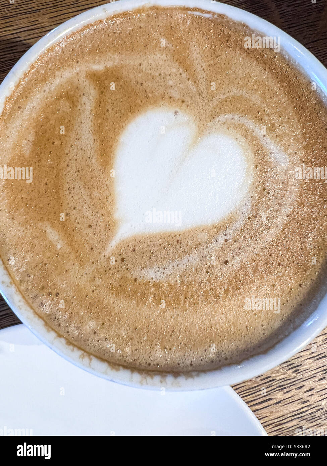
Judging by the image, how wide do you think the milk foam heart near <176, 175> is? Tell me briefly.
Around 40 mm across.
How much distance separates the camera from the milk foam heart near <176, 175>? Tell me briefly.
Approximately 116 mm.
